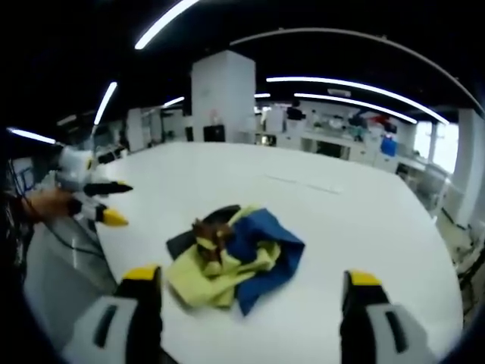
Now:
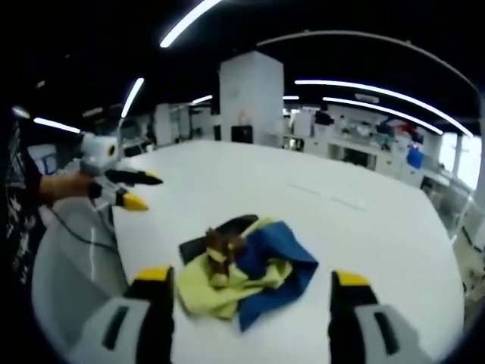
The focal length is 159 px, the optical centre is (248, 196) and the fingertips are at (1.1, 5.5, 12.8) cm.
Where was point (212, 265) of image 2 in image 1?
[203, 256]
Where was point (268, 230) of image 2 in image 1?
[253, 217]
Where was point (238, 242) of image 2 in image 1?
[226, 229]
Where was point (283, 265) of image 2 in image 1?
[272, 248]
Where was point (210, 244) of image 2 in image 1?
[199, 234]
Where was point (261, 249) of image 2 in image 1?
[249, 234]
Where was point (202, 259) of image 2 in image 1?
[192, 251]
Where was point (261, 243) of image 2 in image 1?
[248, 229]
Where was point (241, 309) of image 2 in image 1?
[238, 294]
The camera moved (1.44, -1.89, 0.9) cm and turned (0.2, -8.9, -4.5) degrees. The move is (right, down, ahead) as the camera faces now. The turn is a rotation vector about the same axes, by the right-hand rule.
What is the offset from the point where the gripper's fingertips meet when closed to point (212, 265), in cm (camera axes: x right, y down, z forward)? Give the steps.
In image 1: (203, 256)
Lens distortion: too large to triangulate
Depth by eye ≈ 21.3 cm
Right of the camera ≈ -5.3 cm
Down from the camera ≈ 10.0 cm
Offset = (right, down, depth) - fingertips = (-5.3, 10.0, 21.3) - (1.1, 5.5, 12.8) = (-6.4, 4.5, 8.5) cm
Is that point where the fingertips would close? no
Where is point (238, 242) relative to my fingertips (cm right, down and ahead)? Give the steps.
In image 1: (226, 229)
Lens distortion: small
Without the rotation = (226, 229) rotated by (-0.2, 8.9, 4.5) degrees = (248, 228)
Parallax in y = 228 - 242 = -14 px
Pixels from centre = 228 - 196 = 32 px
Depth = (focal length × move down - pixels from centre × move ahead) / parallax = (159 × (-1.89) - 32 × 0.9) / (-14) = (-300.51 - 28.8) / (-14) = -329.31 / (-14) = 23.5 cm
Right of the camera = (x - centre x) × depth / focal length = (238 - 248) × 23.5 / 159 = -1.5 cm
Down from the camera = (y - centre y) × depth / focal length = (242 - 196) × 23.5 / 159 = 6.8 cm
Offset = (right, down, depth) - fingertips = (-1.5, 6.8, 23.5) - (1.1, 5.5, 12.8) = (-2.6, 1.3, 10.7) cm
Is that point where the fingertips would close? no
